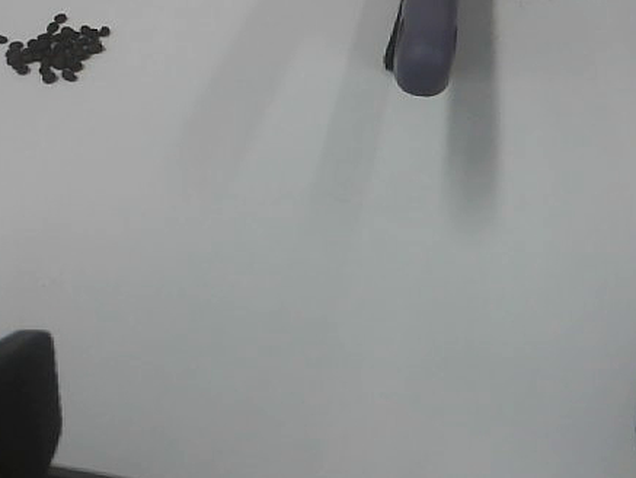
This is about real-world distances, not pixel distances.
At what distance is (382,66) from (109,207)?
208 mm

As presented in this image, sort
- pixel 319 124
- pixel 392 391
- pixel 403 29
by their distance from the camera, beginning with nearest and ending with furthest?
pixel 403 29
pixel 392 391
pixel 319 124

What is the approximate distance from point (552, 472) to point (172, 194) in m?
0.257

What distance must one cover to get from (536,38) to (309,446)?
337 mm

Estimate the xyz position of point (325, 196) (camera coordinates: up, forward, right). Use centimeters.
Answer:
(2.6, 43.7, 0.4)

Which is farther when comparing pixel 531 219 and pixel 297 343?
pixel 531 219

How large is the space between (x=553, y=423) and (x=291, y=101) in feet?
0.852

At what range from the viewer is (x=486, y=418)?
1.164 feet

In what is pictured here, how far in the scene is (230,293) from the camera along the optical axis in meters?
0.400

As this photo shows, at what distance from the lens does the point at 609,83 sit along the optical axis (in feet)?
1.603

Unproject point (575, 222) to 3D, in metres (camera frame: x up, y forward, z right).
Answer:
(0.010, 0.421, 0.151)

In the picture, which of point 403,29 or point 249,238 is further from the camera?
point 249,238

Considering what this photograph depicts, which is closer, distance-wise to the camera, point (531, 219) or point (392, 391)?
point (392, 391)

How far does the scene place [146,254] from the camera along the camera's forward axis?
416mm

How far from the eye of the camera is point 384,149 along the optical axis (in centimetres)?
45.9

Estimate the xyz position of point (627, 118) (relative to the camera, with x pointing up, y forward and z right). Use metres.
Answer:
(0.079, 0.469, 0.204)

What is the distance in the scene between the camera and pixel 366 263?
0.408 m

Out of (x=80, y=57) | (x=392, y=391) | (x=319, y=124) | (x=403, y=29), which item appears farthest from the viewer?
(x=80, y=57)

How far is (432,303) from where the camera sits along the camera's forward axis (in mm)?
392

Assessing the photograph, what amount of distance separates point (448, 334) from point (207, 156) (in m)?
0.187

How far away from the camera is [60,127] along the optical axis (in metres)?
0.476

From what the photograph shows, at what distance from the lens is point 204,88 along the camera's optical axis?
495mm

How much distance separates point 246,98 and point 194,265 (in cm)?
13.5
